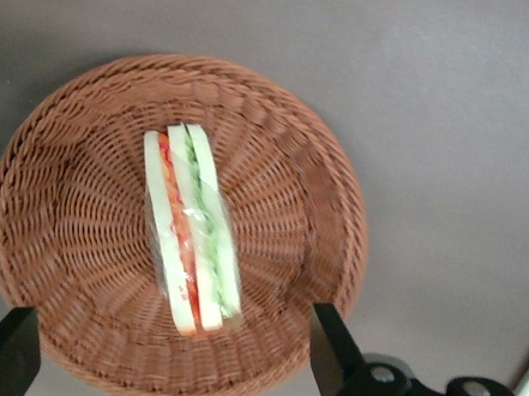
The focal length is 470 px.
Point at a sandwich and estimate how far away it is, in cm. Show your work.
Position in the image: (196, 253)
Edge pixels: (167, 129), (212, 331)
Size in the image = sqrt((212 - 167)^2 + (331 - 129)^2) = 207 px
Actual size: about 14.6 cm
Depth = focal length * actual size / size in the image = 470 * 14.6 / 207 = 33.1 cm
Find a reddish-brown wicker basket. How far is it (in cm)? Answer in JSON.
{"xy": [70, 255], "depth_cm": 40.5}
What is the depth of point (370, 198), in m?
0.404
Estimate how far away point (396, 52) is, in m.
0.374
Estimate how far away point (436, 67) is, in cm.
37.7
